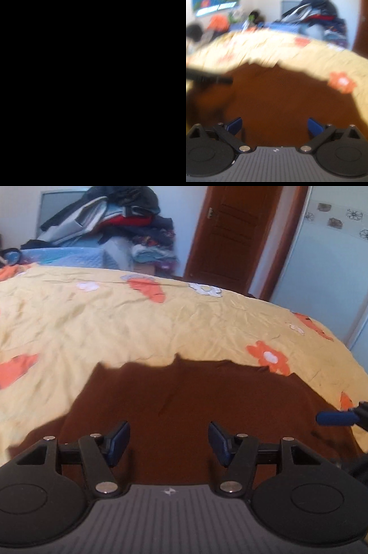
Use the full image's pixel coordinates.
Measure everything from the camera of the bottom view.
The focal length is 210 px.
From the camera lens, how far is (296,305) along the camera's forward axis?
1214 mm

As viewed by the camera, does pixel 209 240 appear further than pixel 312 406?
Yes

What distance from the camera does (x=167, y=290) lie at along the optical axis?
523 millimetres

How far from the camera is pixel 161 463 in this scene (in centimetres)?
17.9

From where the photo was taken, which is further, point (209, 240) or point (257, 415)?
point (209, 240)

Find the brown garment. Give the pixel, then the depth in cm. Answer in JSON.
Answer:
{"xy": [200, 400], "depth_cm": 24.8}

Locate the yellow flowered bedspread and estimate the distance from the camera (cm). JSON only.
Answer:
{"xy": [86, 333], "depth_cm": 30.3}

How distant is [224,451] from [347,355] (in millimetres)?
727

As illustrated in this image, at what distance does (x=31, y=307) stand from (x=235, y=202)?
2.518 m

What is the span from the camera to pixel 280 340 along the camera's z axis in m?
0.477

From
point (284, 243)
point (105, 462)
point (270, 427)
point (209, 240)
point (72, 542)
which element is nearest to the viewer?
point (72, 542)

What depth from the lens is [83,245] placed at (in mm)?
1402

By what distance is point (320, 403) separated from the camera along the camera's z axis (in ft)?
1.008

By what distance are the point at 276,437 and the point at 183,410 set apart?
11.9cm

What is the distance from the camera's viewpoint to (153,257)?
176.6 cm

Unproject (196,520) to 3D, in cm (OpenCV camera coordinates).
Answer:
(0.4, 4.0, 4.6)

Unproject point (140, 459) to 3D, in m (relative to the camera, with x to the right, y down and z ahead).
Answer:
(-0.038, 0.081, 0.176)

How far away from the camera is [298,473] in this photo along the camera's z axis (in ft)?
0.204

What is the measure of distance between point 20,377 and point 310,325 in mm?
831
